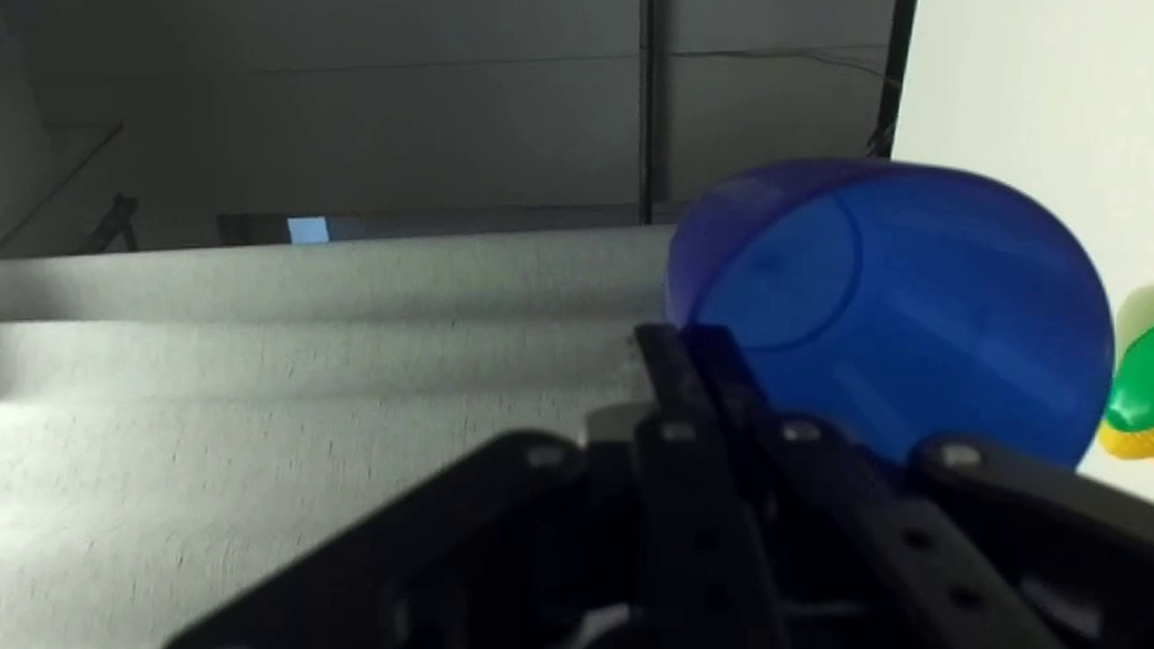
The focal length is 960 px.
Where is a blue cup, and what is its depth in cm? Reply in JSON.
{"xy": [901, 290], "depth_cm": 18.7}
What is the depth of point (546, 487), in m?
0.115
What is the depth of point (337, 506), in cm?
147.9
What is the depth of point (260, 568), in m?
1.411
